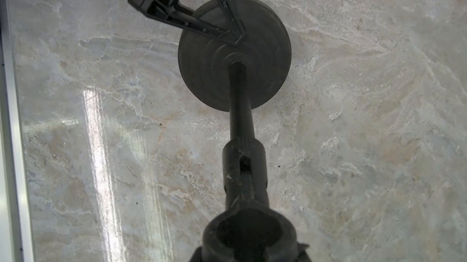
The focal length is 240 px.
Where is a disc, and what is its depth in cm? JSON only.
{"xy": [207, 56], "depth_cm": 22.2}
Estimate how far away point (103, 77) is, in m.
0.29
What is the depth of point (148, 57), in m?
0.31
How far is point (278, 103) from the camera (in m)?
0.33
